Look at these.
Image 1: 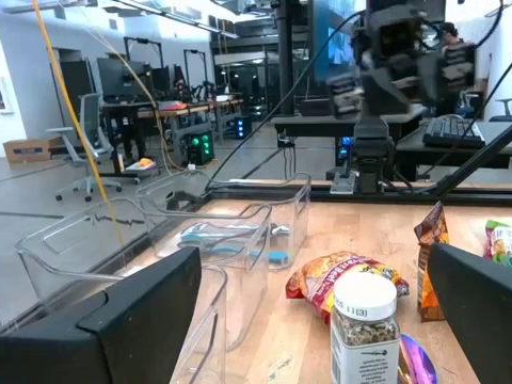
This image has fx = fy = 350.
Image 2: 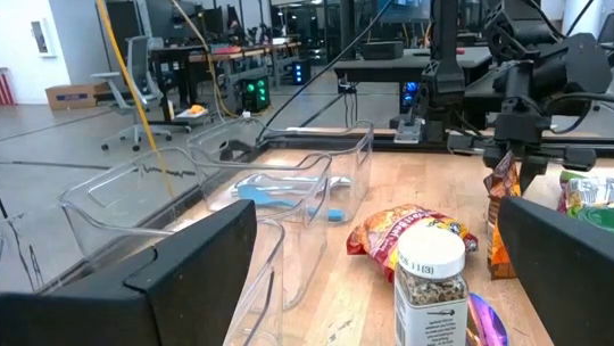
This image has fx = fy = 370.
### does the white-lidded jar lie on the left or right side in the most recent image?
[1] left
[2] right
[2] right

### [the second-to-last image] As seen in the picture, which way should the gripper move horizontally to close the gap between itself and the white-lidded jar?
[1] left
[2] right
[2] right

